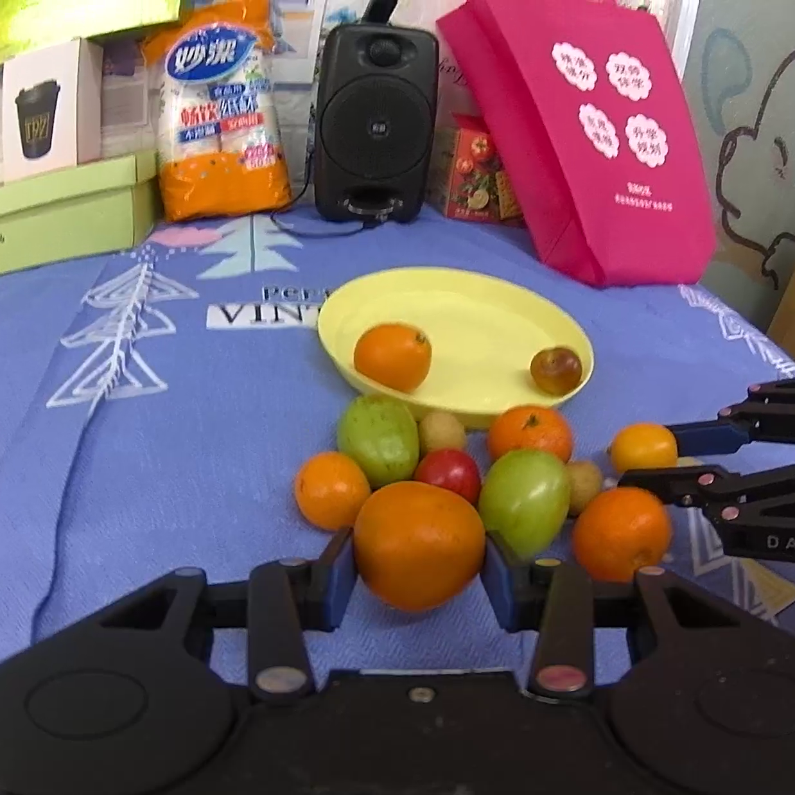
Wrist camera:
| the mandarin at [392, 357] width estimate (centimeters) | 4.2 |
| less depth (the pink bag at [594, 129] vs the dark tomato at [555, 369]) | dark tomato |
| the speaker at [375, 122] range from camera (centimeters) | 42.5 |
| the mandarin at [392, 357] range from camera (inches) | 10.1 |
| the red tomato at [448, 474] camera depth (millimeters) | 200 |
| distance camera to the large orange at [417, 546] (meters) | 0.130 |
